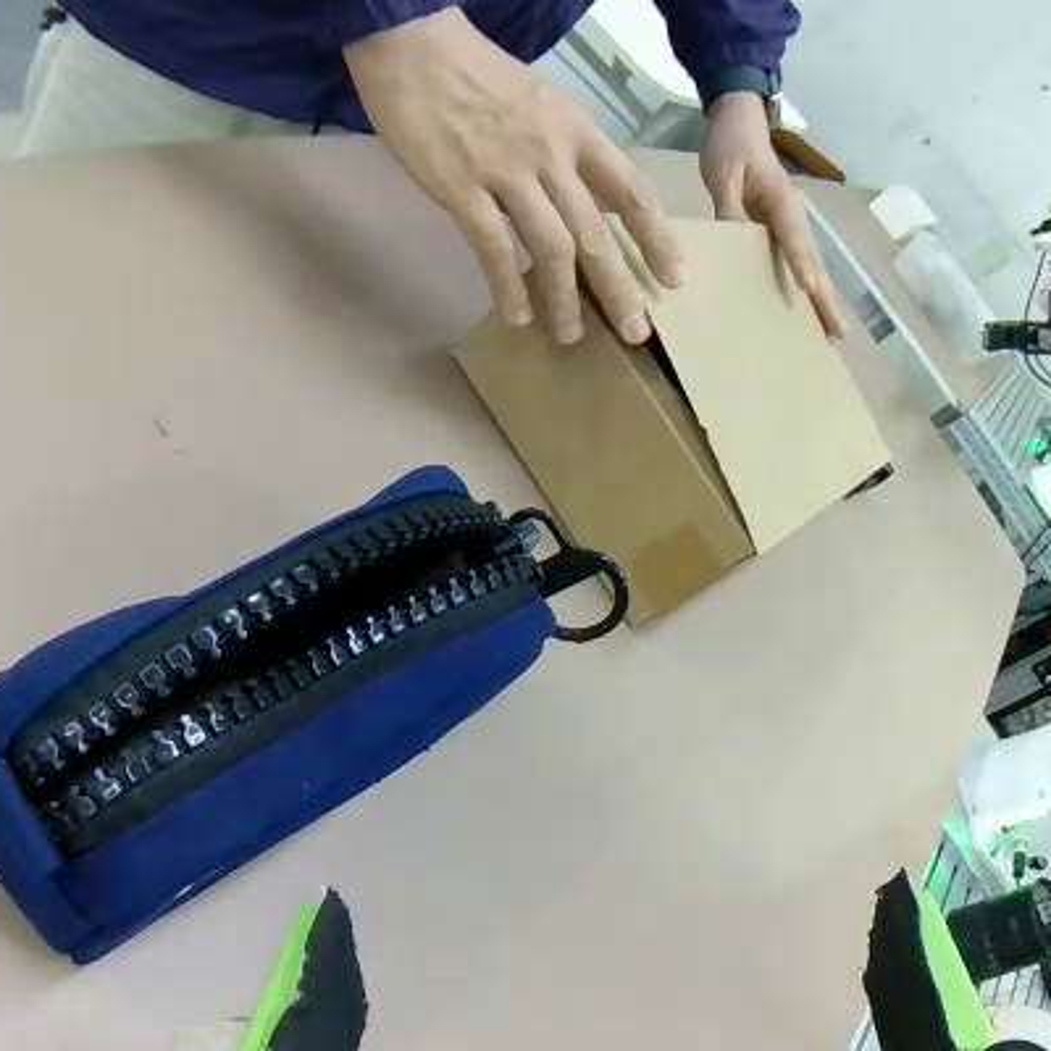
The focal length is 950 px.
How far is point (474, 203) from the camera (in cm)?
38.8
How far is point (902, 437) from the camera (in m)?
0.910
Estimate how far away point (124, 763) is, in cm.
21.7
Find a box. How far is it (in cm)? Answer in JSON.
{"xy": [684, 450], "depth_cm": 44.1}
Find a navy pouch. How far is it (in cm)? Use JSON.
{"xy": [174, 734], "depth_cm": 22.6}
